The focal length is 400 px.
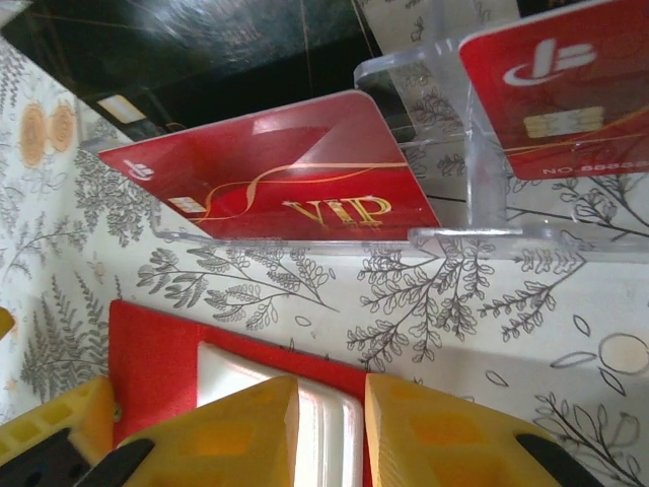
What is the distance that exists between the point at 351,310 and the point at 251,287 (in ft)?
0.138

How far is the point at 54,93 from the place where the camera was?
0.232m

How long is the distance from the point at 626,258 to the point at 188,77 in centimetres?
10.4

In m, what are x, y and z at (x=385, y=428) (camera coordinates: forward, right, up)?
(0.067, 0.010, -0.031)

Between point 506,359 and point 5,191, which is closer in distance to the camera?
point 506,359

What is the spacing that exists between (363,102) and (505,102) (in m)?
0.023

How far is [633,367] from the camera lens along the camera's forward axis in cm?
8.4

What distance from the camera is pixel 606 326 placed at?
8.6cm

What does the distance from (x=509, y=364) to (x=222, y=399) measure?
68 millimetres

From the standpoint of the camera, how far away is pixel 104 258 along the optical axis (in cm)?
20.3

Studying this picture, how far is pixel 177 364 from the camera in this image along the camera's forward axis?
16.6 cm

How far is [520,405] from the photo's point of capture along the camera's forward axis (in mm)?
96

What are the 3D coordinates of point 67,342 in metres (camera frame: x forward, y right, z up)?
(0.228, -0.152, -0.058)

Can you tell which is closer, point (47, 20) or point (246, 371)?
point (47, 20)

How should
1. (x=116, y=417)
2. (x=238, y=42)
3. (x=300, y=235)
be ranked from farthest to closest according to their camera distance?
(x=116, y=417) → (x=300, y=235) → (x=238, y=42)

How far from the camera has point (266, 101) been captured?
0.300 ft

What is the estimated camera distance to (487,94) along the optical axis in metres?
0.062
